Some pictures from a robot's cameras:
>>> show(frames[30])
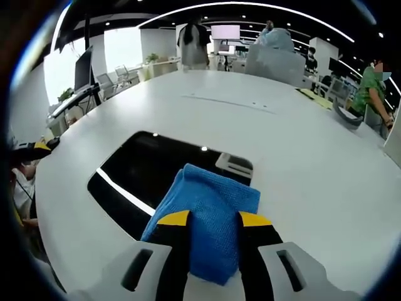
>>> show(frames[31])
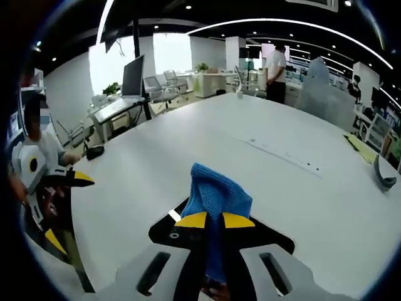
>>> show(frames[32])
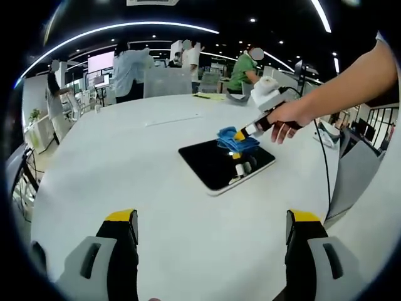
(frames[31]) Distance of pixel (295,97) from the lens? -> Somewhere near 187.9 cm.
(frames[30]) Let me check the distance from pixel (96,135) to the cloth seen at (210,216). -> It comes to 35.6 cm.
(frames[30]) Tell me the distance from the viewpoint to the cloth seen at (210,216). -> I'd say 10.7 cm.
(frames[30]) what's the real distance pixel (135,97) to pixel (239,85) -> Best guess: 44.4 cm.
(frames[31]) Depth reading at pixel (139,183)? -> About 29.3 cm from the camera.
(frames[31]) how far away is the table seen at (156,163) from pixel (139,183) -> Straight line: 8.0 cm.
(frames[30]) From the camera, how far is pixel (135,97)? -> The camera is 44.9 cm from pixel (135,97).
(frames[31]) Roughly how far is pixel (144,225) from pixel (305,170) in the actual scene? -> I get 41.2 cm.
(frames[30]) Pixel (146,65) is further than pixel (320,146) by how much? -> Something like 272.1 cm.
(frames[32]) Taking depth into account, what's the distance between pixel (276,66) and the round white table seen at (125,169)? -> approx 671.8 cm
